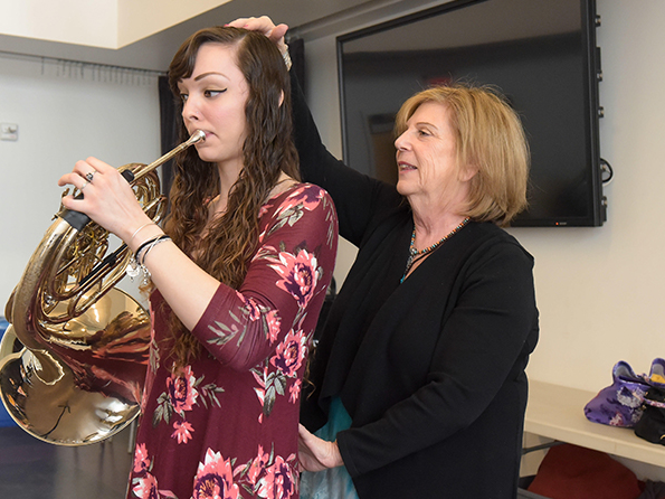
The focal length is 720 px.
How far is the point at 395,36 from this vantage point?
324cm

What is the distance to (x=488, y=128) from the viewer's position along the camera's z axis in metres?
1.43

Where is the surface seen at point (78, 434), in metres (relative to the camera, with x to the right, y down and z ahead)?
(-0.49, 0.36, 1.39)

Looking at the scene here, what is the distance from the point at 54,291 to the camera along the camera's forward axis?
3.89 ft

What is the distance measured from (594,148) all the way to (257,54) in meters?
1.72

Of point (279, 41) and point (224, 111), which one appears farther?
point (279, 41)

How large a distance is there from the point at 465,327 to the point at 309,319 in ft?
0.98

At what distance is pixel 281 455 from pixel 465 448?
1.21ft

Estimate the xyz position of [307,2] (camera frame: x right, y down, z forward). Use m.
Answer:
(-0.11, -1.14, 3.34)

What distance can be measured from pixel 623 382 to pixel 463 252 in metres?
1.05

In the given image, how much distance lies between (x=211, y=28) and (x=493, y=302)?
65cm

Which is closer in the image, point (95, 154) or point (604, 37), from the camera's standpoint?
point (604, 37)

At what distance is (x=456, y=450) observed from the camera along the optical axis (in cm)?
128

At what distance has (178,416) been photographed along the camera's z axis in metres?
1.10

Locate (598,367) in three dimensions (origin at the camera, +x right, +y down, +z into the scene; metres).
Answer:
(0.99, 0.44, 2.70)

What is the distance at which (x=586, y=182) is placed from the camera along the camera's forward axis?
2556 mm

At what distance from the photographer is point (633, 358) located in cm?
258

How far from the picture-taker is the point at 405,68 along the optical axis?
3.21 meters

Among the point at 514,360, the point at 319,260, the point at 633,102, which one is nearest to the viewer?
the point at 319,260

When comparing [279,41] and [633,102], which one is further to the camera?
[633,102]

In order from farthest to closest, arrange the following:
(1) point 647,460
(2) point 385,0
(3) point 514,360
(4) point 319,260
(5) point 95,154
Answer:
(5) point 95,154
(2) point 385,0
(1) point 647,460
(3) point 514,360
(4) point 319,260

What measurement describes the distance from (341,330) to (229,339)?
543 millimetres

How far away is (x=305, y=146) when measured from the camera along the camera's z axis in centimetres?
162
